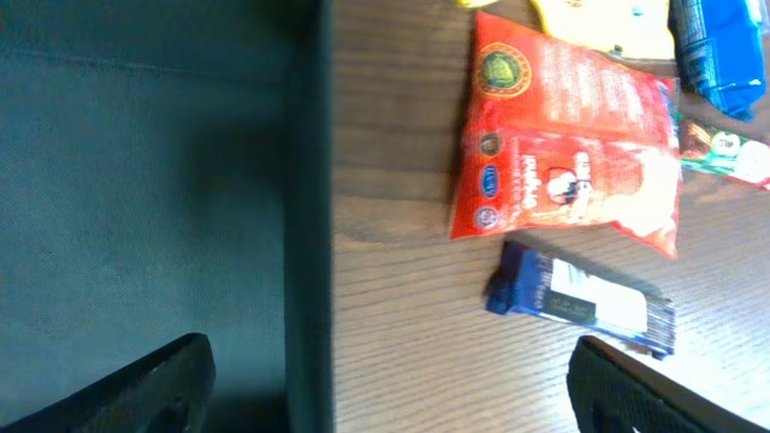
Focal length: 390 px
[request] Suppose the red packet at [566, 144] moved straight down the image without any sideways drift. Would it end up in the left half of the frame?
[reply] No
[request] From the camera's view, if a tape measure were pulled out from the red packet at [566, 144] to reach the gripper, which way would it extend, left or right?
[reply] Left
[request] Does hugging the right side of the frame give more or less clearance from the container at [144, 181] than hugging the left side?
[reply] More
